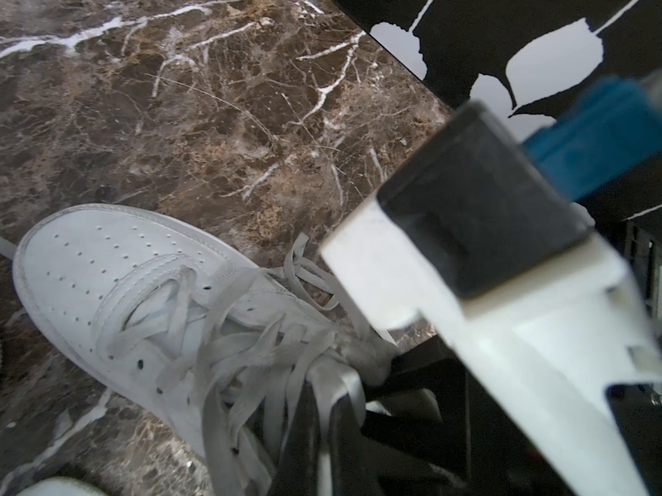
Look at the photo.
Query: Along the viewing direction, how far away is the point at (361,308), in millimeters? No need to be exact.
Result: 69
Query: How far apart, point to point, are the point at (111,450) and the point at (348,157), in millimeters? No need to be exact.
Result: 279
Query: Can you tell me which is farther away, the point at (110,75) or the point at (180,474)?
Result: point at (110,75)
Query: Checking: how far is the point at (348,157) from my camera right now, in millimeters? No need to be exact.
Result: 288
